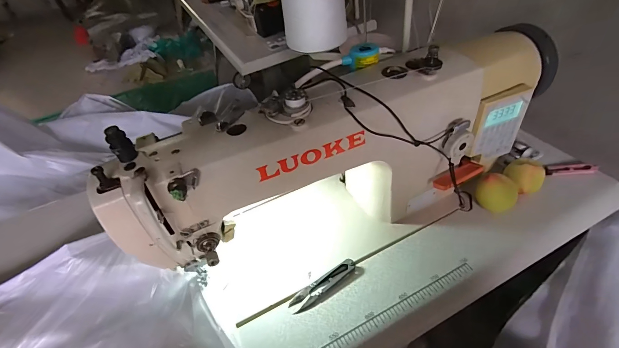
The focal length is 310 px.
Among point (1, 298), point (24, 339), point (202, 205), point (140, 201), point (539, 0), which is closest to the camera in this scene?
point (140, 201)

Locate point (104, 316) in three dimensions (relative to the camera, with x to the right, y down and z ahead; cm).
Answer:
(-26.9, 18.7, 41.3)

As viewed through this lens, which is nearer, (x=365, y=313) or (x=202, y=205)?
(x=202, y=205)

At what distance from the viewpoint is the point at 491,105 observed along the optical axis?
405 mm

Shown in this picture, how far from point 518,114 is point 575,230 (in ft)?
0.668

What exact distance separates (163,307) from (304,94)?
12.92 inches

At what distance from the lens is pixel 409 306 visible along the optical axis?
1.297 ft

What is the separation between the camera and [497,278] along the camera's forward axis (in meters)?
0.430

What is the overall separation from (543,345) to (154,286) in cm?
60.8

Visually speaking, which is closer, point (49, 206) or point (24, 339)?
point (24, 339)

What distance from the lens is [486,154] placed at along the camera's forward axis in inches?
18.42

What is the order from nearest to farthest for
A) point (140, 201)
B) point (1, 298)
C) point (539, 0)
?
point (140, 201), point (1, 298), point (539, 0)

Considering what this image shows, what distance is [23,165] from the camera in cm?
97.3

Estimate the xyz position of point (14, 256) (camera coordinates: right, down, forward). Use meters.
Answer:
(-0.600, 0.169, 0.640)

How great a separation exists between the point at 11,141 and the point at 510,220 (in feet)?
4.592

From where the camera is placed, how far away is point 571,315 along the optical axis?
0.531 m

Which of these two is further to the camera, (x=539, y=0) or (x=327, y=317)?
(x=539, y=0)

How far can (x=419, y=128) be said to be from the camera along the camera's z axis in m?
0.383

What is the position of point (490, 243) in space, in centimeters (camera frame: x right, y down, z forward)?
(25.7, 9.8, 44.6)

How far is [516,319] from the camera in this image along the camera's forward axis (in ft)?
1.830

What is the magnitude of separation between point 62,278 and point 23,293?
0.062m

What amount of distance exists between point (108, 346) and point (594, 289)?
2.502ft

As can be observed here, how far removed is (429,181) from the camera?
464 mm
